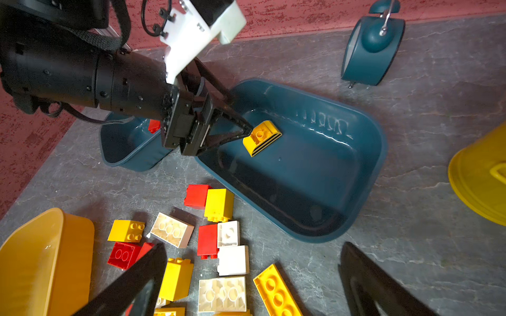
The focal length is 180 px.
If you cut out the teal alarm clock and the studded yellow brick at pixel (176, 281) and pasted them in a row keeping their left-to-right order, which would be leftmost, the teal alarm clock or the studded yellow brick at pixel (176, 281)?
the studded yellow brick

A horizontal scan of the image sees the teal alarm clock before the studded yellow brick at pixel (176, 281). At which edge, right or left, does the scan finish?
left

If a horizontal line sweeps up the photo from its bottom edge, which would it touch first, the studded yellow brick at pixel (176, 281) or the teal alarm clock?
the studded yellow brick

A curtain is raised over the photo from its bottom edge. Which of the teal alarm clock or the studded yellow brick at pixel (176, 281) gets covered first?
the studded yellow brick

